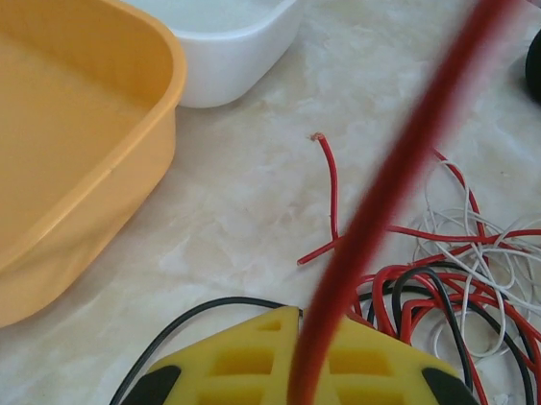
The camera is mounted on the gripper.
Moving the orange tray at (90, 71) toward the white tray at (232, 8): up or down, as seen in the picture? Up
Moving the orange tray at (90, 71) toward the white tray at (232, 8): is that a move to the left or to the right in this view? Right
